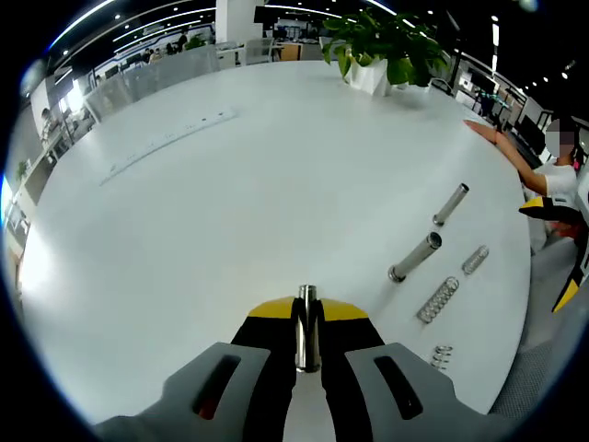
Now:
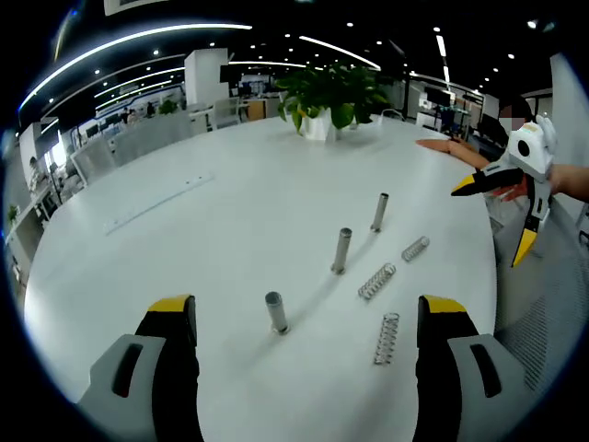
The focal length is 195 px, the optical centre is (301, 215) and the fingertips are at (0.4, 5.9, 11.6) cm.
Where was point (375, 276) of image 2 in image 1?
[437, 293]
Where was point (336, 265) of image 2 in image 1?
[398, 270]
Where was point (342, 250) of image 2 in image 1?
[418, 258]
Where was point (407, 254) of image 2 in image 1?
[468, 267]
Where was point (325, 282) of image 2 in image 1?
[381, 290]
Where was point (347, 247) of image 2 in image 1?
[426, 256]
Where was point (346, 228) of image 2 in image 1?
[435, 234]
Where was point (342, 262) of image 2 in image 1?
[408, 270]
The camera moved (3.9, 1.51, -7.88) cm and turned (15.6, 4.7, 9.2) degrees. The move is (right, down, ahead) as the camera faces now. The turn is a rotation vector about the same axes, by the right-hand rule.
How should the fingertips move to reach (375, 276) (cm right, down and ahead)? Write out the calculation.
Match in image 1: (437, 293)
Lens distortion: too large to triangulate
Estimated depth ≈ 19.8 cm
Right of the camera ≈ 8.1 cm
Down from the camera ≈ 6.8 cm
Offset = (right, down, depth) − fingertips = (8.1, 6.8, 19.8) − (0.4, 5.9, 11.6) = (7.7, 0.9, 8.2) cm
Would the fingertips close on that exact spot? no
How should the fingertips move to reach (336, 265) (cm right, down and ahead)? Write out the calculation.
Match in image 1: (398, 270)
Lens distortion: too large to triangulate
Estimated depth ≈ 20.7 cm
Right of the camera ≈ 3.8 cm
Down from the camera ≈ 5.5 cm
Offset = (right, down, depth) − fingertips = (3.8, 5.5, 20.7) − (0.4, 5.9, 11.6) = (3.4, -0.4, 9.1) cm
Would the fingertips close on that exact spot? no
